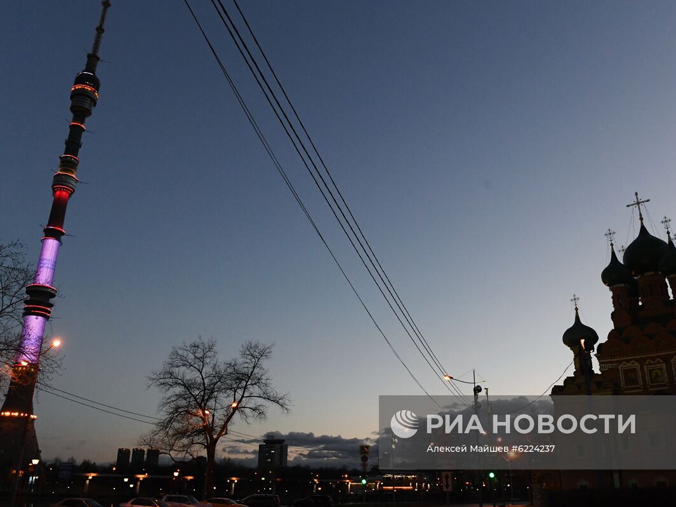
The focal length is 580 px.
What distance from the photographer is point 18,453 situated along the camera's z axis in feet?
93.5

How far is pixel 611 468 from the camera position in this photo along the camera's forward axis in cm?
5002

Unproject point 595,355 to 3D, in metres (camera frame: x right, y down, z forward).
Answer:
(26.36, 10.45, 57.99)

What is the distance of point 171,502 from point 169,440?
31.5ft

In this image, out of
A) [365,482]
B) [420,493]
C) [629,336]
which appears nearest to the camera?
[365,482]

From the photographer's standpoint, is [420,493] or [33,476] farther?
[420,493]

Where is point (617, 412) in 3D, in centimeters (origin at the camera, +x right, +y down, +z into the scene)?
(2571, 1463, 5206)

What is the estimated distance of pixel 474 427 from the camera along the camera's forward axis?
3202 centimetres

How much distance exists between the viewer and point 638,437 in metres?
50.3

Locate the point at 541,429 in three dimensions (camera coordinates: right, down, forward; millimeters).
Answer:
(23114, 19905, 64869)

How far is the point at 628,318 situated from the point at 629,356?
4.96 metres

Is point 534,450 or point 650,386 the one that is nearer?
point 650,386

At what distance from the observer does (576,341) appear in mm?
63628

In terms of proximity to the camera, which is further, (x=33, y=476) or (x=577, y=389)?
(x=577, y=389)

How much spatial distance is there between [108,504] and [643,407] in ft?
149

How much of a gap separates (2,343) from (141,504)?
1384 cm

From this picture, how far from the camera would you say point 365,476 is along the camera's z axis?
106 ft

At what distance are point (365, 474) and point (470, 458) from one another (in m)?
47.1

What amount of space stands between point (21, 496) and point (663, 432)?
48.3 metres

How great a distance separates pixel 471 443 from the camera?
60880 millimetres

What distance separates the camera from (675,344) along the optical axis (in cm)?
5265

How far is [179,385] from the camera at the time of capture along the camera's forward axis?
47838mm

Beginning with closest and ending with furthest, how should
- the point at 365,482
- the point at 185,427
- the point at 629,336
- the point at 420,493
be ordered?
the point at 365,482, the point at 185,427, the point at 629,336, the point at 420,493
